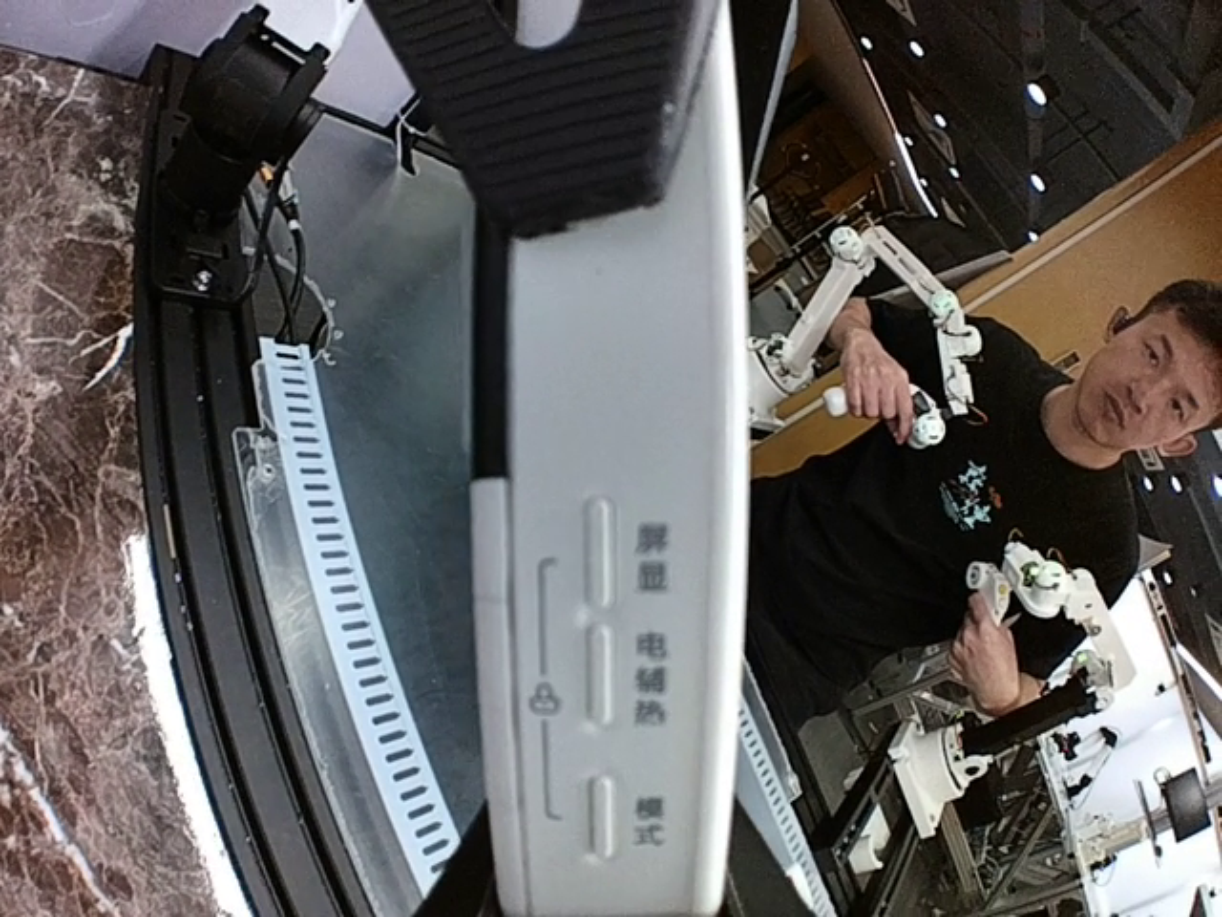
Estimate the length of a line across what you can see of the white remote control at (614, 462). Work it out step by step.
Physical size: about 2.1 cm
Edge pixels: (508, 462), (747, 462)
Apparent size = 747 - 508 = 239 px
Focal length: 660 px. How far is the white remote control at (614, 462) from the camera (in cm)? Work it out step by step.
Depth = focal length * physical size / apparent size = 660 * 2.1 / 239 = 5.8 cm
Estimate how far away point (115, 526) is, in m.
0.262
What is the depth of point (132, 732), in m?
0.223
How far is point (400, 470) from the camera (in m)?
0.430
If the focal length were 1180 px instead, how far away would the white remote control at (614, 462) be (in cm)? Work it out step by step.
Depth = focal length * physical size / apparent size = 1180 * 2.1 / 239 = 10.4 cm
